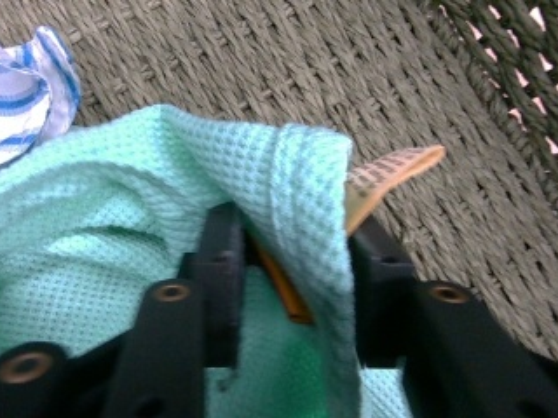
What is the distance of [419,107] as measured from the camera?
5.85 inches

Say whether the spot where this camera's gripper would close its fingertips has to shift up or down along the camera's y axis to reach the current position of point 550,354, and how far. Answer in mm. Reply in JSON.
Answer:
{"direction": "down", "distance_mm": 47}

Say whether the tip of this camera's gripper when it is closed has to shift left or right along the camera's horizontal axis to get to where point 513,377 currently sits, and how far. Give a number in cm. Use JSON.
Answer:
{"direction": "right", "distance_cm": 3.0}

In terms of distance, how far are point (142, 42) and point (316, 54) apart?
2.54 inches

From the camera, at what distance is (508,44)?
0.445 feet

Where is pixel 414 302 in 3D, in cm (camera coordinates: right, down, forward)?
(2.5, 1.7, 7.2)

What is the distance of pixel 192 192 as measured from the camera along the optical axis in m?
0.10

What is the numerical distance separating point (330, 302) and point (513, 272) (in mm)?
102

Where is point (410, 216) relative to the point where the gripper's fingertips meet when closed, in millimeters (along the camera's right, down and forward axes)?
(47, -5, 30)

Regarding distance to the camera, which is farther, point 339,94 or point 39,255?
point 339,94

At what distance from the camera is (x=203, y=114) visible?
13.5cm

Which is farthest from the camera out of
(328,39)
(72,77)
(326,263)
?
(328,39)

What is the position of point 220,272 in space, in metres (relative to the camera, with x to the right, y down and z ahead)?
(-0.012, 0.013, 0.074)

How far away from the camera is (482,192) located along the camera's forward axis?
14.9 cm

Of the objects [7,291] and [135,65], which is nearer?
[7,291]

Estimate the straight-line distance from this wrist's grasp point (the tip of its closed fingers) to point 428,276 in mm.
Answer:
62

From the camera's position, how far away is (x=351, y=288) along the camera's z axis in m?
0.08

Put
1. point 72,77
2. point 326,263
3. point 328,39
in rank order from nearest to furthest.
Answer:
point 326,263, point 72,77, point 328,39

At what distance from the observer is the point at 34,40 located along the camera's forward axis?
0.389 feet

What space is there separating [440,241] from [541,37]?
7.3 centimetres

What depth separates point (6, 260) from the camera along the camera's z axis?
0.10m

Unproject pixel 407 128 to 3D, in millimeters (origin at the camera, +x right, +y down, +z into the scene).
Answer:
(48, -31, 147)

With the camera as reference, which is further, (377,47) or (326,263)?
(377,47)

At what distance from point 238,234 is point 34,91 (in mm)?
84

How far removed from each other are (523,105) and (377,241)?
101 millimetres

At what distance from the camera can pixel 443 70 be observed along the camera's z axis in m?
0.15

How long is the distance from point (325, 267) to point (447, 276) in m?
0.08
